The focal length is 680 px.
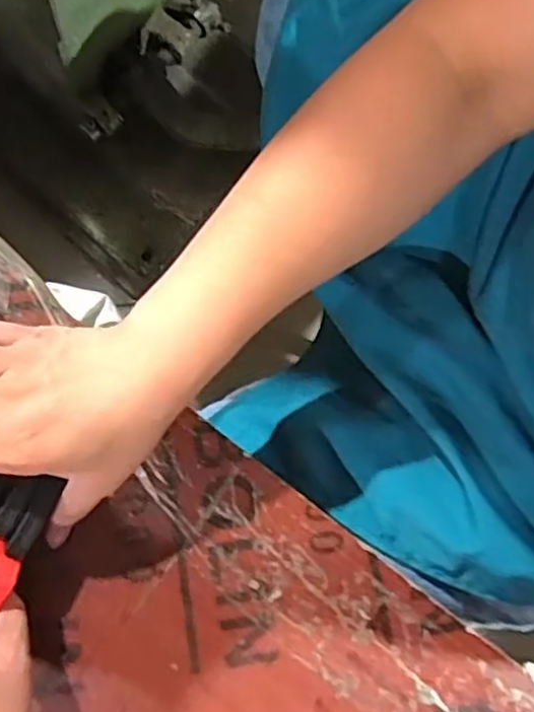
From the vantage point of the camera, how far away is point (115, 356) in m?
0.35

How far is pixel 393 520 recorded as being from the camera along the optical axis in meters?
0.46

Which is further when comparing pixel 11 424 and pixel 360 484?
pixel 360 484

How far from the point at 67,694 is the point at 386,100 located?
366 millimetres

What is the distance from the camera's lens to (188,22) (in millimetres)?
995

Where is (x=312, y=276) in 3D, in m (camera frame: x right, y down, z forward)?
(0.022, -0.041, 0.344)

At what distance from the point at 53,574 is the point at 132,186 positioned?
0.79 m

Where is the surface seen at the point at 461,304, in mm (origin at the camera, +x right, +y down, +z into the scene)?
(130, -39, 491)

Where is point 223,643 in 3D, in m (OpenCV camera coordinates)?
(-0.028, 0.159, 0.428)

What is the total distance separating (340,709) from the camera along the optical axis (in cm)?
43.7

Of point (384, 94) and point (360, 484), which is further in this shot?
point (360, 484)

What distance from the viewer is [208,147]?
103.1 cm

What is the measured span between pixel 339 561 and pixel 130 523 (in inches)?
4.88

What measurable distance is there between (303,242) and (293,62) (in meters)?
0.34

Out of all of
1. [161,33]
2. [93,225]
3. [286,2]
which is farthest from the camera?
[93,225]

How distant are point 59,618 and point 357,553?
178 millimetres

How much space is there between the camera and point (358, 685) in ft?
1.44

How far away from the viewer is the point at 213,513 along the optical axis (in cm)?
42.9

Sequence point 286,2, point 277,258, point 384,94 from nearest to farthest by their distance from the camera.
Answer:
point 384,94
point 277,258
point 286,2

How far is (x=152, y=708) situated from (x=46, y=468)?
162 mm

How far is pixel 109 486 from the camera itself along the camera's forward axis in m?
0.38

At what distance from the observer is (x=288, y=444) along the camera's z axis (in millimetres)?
494
